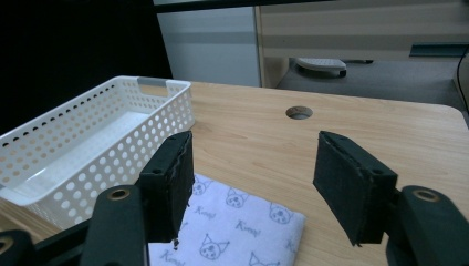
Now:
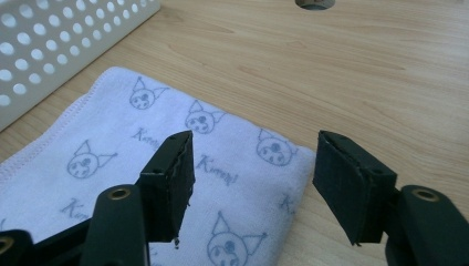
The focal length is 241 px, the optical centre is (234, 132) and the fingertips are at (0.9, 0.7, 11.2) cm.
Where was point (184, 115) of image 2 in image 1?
[224, 197]
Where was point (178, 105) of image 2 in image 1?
[220, 191]
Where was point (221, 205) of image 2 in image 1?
[253, 248]
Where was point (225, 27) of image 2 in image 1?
[240, 134]
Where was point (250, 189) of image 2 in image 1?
[268, 238]
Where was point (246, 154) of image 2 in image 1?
[263, 218]
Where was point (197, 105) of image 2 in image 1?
[232, 191]
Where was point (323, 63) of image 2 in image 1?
[307, 157]
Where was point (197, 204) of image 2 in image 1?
[239, 249]
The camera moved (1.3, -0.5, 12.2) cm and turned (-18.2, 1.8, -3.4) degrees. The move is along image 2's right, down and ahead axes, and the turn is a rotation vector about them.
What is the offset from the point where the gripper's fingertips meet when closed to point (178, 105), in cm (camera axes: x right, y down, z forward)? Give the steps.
Match in image 1: (220, 191)
Lens distortion: small
With the camera's turn undone = (220, 191) rotated by (18.2, -1.8, 3.4) degrees = (212, 112)
Disparity in x = 212 − 178 = 34 px
Pixels from centre = 212 − 234 = -22 px
Depth = (focal length × move right − pixels from centre × move ahead) / disparity = (241 × 1.3 − (-22) × 12.2) / 34 = (313.3 − (-268.4)) / 34 = 581.7 / 34 = 17.1 cm
Right of the camera = (x − centre x) × depth / focal length = (178 − 234) × 17.1 / 241 = -4.0 cm
Down from the camera = (y − centre y) × depth / focal length = (105 − 132) × 17.1 / 241 = -1.9 cm
Offset = (right, down, depth) − fingertips = (-4.0, -1.9, 17.1) − (0.9, 0.7, 11.2) = (-4.9, -2.6, 5.9) cm
Between the fingers? no
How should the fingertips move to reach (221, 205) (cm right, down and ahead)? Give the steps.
Match in image 1: (253, 248)
Lens distortion: small
With the camera's turn undone = (253, 248) rotated by (18.2, -1.8, 3.4) degrees = (240, 164)
Disparity in y = 164 − 205 = -41 px
Pixels from centre = 164 − 132 = 32 px
Depth = (focal length × move down − pixels from centre × move ahead) / disparity = (241 × (-0.5) − 32 × 12.2) / (-41) = (-120.5 − 390.4) / (-41) = -510.9 / (-41) = 12.5 cm
Right of the camera = (x − centre x) × depth / focal length = (221 − 234) × 12.5 / 241 = -0.7 cm
Down from the camera = (y − centre y) × depth / focal length = (205 − 132) × 12.5 / 241 = 3.8 cm
Offset = (right, down, depth) − fingertips = (-0.7, 3.8, 12.5) − (0.9, 0.7, 11.2) = (-1.6, 3.1, 1.3) cm
Between the fingers? no
